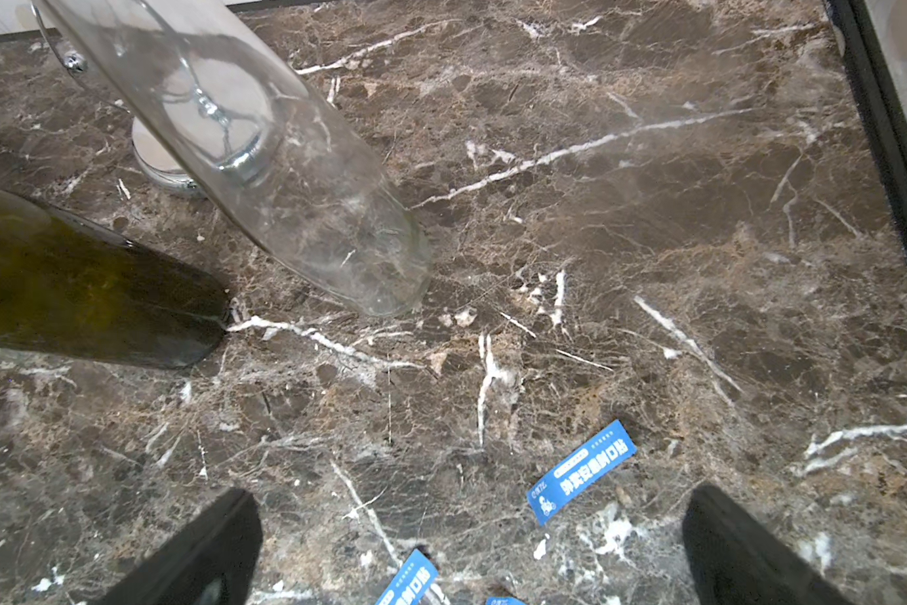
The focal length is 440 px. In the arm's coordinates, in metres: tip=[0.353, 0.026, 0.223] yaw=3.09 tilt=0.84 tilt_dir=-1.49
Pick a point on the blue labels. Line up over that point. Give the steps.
Blue labels: pixel (582, 471)
Spot straight below the gripper: (520, 466)
Error right in the image ≈ 0.039 m
Error up in the image ≈ -0.002 m
Image right, in the arm's axes = (cos(yaw), sin(yaw)) = (cos(3.09), sin(3.09)) = (-0.999, 0.052)
Image up, in the arm's axes = (-sin(yaw), cos(yaw)) = (-0.052, -0.999)
Move = error right × image right + error up × image up = 0.039 × (-0.999, 0.052) + (-0.002) × (-0.052, -0.999) = (-0.039, 0.004) m
Target = tip + move = (0.353, 0.026) + (-0.039, 0.004) = (0.314, 0.030) m
Length of the move = √((-0.039)² + 0.004²) = 0.039 m
Lined up to begin with (within 0.02 m)? 0.039 ≥ 0.02, so no
